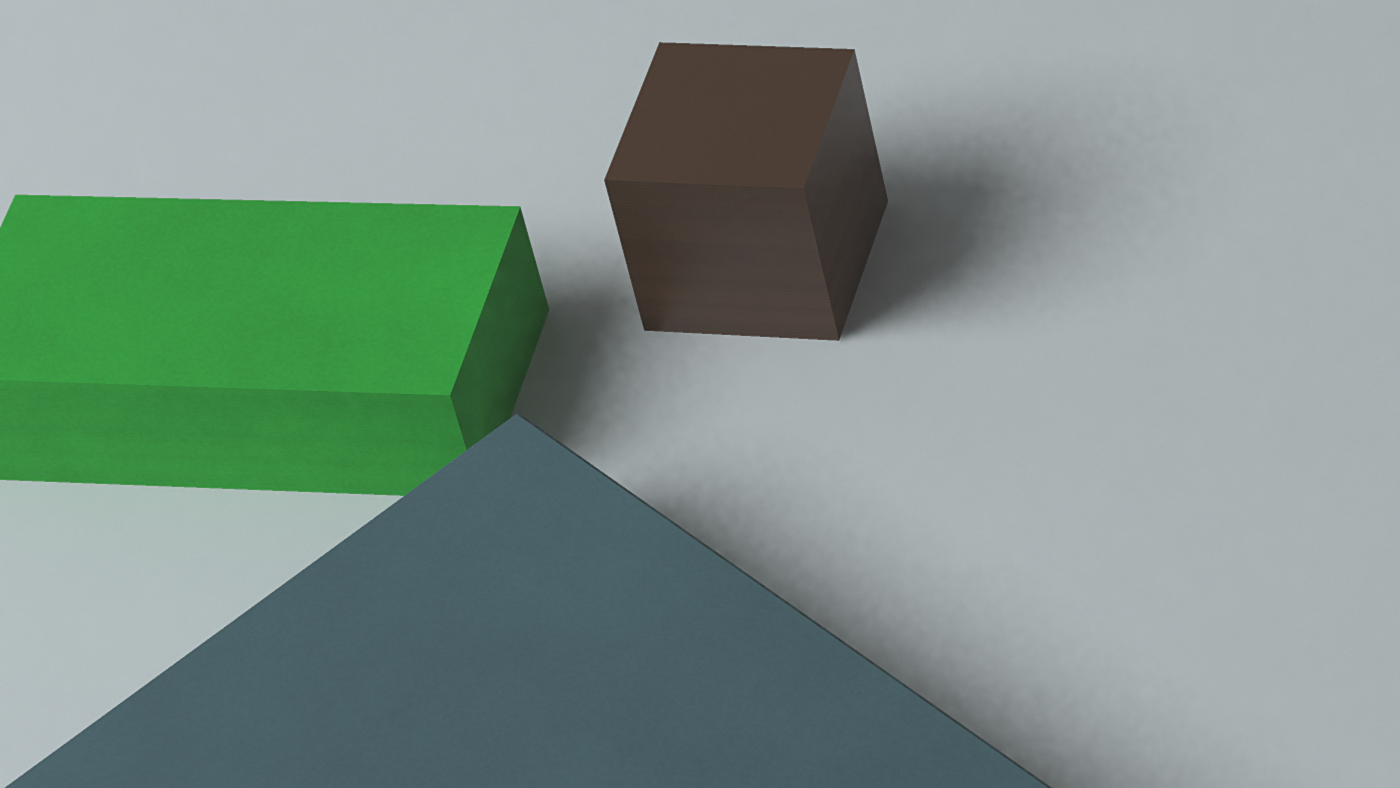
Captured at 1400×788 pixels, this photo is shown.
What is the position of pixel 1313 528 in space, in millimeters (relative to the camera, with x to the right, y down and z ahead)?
(92, 20, 853)

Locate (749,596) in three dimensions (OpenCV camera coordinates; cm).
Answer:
(0.7, 3.0, 83.0)

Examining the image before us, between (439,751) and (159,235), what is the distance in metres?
0.133

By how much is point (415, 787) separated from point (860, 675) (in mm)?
66

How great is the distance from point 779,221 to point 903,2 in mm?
86

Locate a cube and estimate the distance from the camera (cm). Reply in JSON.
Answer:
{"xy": [747, 190], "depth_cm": 88.3}

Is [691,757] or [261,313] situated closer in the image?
[691,757]

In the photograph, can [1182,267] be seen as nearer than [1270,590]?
No

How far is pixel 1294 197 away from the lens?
0.906 meters

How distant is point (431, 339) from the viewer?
2.905ft

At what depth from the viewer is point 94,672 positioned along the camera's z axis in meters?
0.879

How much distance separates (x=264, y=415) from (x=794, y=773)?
128 mm

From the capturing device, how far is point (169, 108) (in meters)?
0.975

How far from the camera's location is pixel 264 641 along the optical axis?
33.17 inches

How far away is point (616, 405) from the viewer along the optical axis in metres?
0.901

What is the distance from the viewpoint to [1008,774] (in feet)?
2.611

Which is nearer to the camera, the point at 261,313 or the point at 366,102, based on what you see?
the point at 261,313

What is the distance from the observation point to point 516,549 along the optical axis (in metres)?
0.847
